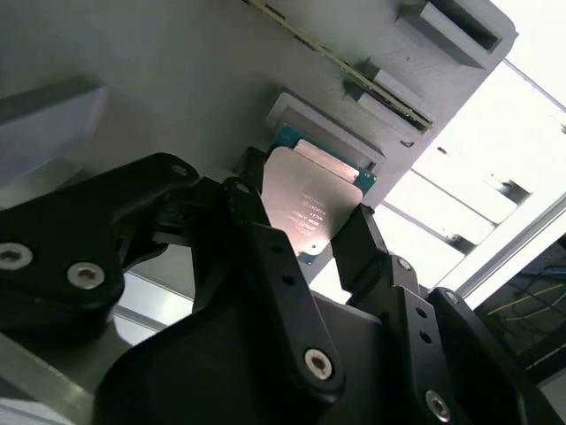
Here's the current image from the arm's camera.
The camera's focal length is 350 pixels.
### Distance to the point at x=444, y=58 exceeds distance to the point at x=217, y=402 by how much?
0.094 m

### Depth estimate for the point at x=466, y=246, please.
0.207 m

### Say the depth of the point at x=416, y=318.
0.089 m

